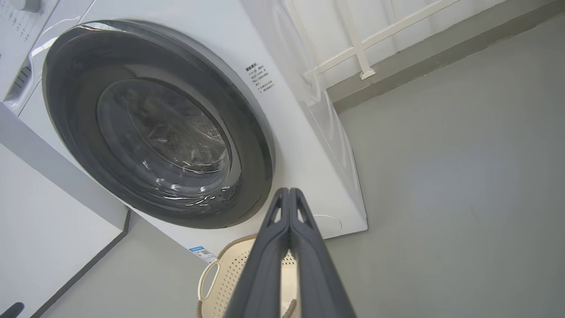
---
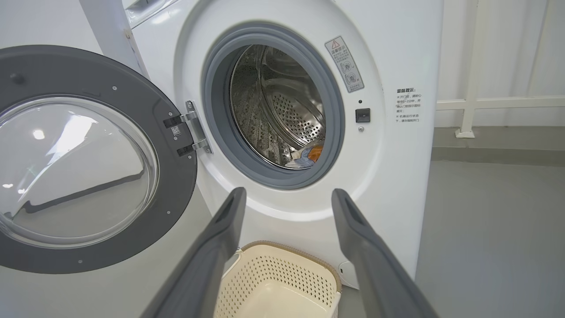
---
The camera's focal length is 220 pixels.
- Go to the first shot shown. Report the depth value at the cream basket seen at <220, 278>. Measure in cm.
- 56 centimeters
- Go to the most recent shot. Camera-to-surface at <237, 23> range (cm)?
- 35 centimeters
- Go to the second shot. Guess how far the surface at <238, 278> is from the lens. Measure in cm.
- 53 centimeters
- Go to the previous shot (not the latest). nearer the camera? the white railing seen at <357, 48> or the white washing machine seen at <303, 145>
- the white washing machine
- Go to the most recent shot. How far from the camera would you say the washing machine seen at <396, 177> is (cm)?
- 33 centimeters
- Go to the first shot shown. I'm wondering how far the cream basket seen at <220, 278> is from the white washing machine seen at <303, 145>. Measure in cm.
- 42 centimeters
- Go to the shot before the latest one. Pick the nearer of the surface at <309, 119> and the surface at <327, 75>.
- the surface at <309, 119>
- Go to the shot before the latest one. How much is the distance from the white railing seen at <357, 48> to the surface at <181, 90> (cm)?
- 89 centimeters
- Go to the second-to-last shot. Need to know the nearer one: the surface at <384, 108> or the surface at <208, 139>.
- the surface at <208, 139>
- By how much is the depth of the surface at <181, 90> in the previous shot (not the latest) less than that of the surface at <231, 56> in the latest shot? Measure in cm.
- 8 centimeters
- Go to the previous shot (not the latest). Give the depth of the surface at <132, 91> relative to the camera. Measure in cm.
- 39 centimeters
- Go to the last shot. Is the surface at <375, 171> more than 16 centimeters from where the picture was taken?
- yes
